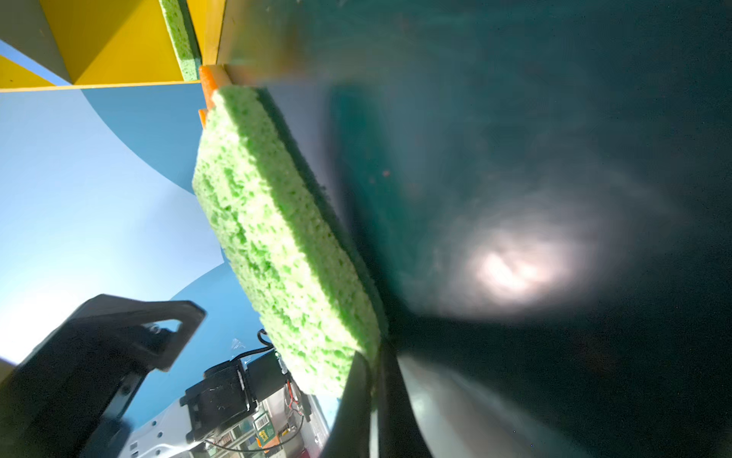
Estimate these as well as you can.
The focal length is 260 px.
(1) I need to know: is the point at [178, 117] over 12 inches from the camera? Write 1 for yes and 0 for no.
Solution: 1
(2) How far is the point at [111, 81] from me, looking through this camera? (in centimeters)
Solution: Close to 28.0 centimeters.
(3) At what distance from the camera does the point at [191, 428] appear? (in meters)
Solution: The camera is 0.356 meters from the point at [191, 428].
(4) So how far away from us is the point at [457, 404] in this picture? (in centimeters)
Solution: I'd say 7.5 centimeters.
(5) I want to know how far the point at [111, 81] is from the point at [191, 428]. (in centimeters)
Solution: 42.2 centimeters
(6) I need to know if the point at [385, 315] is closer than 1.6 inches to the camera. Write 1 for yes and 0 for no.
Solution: 0
